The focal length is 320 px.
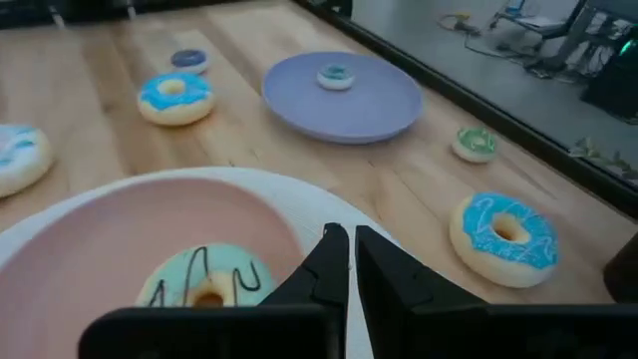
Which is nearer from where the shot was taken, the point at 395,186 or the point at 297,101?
the point at 395,186

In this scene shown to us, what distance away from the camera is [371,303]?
0.274ft

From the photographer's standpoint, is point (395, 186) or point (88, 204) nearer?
point (88, 204)

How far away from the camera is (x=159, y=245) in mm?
254

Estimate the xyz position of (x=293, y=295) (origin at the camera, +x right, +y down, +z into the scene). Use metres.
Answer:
(-0.005, 0.022, 0.061)

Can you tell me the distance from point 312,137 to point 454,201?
16.0 cm

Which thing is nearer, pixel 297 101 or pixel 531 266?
pixel 531 266

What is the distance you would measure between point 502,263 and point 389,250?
0.21 m

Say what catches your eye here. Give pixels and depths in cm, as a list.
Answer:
- yellow-green striped donut (204,281): 21.2 cm

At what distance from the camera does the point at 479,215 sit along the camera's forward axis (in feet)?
0.86

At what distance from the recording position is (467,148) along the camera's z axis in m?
0.36

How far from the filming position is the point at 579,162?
35.1cm

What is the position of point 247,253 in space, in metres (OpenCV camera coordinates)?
(-0.050, 0.052, 0.226)

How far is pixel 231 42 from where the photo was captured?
1.759 feet

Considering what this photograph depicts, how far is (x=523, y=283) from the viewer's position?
248mm

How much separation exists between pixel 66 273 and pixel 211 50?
0.39m

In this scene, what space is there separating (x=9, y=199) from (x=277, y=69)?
1.024 feet

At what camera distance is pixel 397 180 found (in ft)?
1.10
